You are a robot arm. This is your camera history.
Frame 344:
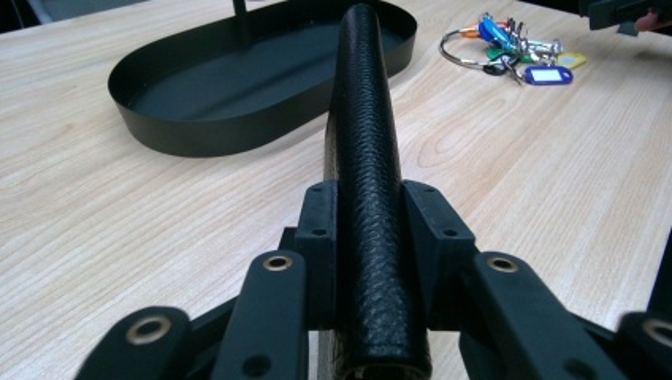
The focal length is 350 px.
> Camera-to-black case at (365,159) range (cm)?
About 11.4 centimetres.
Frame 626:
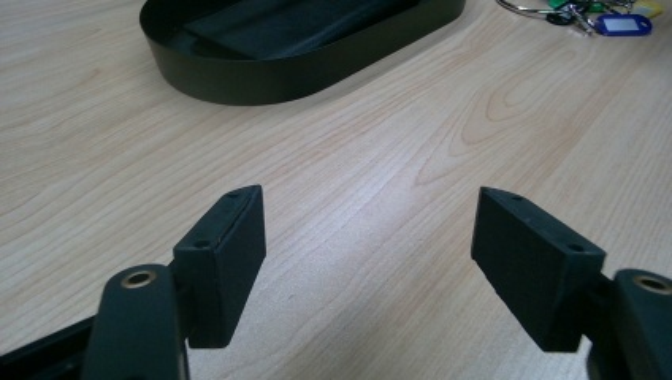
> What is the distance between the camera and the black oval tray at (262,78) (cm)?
About 20.2 centimetres.
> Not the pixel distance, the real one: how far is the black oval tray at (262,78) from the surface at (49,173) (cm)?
About 12.2 centimetres.
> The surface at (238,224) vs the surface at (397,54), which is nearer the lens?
The surface at (238,224).
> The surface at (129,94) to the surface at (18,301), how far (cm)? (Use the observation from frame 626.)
About 13.9 centimetres.
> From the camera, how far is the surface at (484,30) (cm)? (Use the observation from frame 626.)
About 28.8 centimetres.
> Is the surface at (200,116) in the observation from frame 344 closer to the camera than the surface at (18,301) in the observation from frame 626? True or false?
False.
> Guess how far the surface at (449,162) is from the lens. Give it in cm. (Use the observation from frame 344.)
About 24.2 centimetres.
